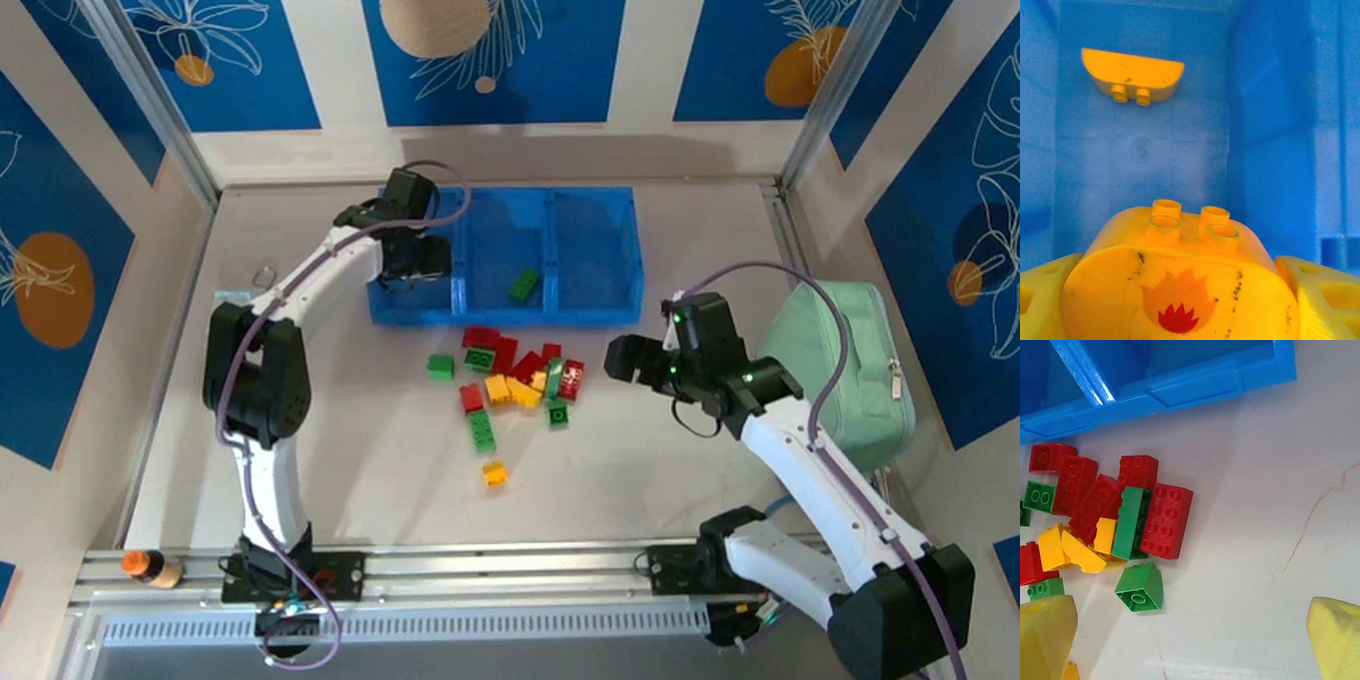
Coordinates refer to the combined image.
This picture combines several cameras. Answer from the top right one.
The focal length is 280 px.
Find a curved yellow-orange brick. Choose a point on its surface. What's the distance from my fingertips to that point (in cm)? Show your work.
Where the fingertips would meet: pixel (1182, 273), depth ≈ 9.4 cm
Curved yellow-orange brick: pixel (1133, 72), depth ≈ 17.2 cm
Forward = object depth - fingertip depth = 17.2 - 9.4 = 7.8 cm
Right of the fingertips ≈ -2.9 cm
Down from the fingertips ≈ -9.5 cm
Total distance = √(forward² + right² + down²) = √(7.8² + (-2.9)² + (-9.5)²) = 12.6 cm
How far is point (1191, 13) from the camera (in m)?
0.21
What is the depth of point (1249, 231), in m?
0.09
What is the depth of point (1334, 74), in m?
0.10
